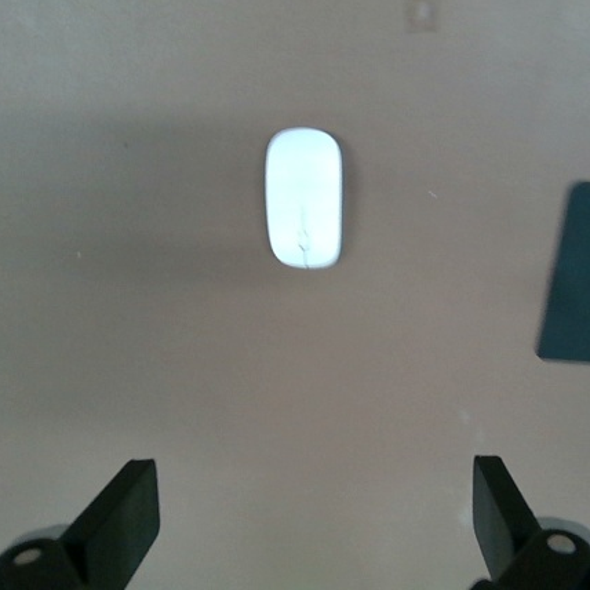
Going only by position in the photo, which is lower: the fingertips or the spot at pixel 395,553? the spot at pixel 395,553
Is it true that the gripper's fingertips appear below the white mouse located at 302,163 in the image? yes
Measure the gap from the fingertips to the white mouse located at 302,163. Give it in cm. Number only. 29.6
